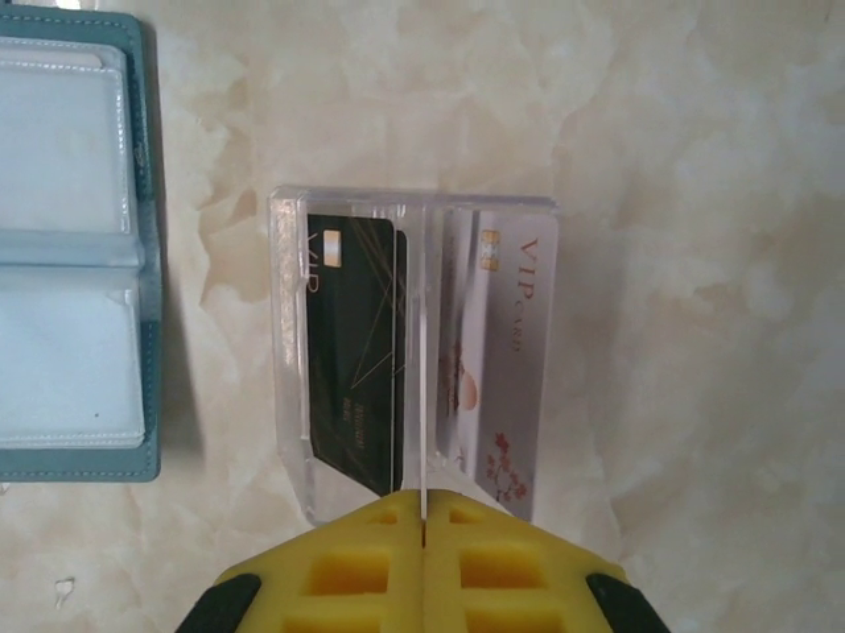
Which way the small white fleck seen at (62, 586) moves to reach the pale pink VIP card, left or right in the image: right.
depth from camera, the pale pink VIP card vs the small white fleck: closer
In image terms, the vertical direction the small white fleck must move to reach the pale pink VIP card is up.
